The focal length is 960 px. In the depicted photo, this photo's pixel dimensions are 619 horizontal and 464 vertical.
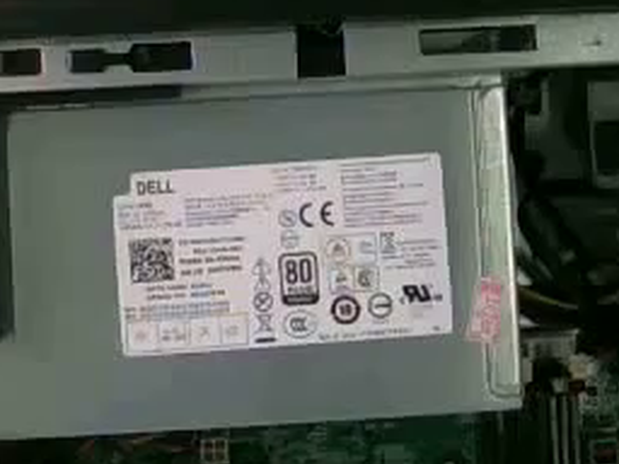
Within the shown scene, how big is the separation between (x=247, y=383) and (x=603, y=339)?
7.46 inches

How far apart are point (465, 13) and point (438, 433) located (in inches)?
8.02

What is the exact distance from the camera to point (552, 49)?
0.217 m

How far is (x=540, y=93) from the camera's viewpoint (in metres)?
0.376

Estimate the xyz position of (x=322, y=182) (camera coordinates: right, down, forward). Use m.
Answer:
(0.003, -0.012, 0.224)

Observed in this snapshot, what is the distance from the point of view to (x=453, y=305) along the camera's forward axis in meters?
0.228

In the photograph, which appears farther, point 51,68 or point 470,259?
point 470,259

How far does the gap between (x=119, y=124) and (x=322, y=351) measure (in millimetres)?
71

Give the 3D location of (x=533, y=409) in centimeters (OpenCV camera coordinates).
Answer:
(8.3, 6.6, 37.2)

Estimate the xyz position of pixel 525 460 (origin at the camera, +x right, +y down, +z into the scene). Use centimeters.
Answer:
(8.1, 8.5, 37.4)

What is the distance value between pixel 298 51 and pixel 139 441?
20.0 cm

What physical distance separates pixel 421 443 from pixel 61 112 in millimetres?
215

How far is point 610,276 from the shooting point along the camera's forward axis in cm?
37.3

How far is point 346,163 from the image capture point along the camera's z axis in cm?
22.4

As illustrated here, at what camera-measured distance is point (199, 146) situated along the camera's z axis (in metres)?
0.220

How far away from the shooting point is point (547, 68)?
22.1 centimetres

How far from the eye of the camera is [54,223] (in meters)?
0.218

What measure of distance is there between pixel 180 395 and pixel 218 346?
0.014 m

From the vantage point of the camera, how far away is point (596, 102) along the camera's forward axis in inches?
9.11
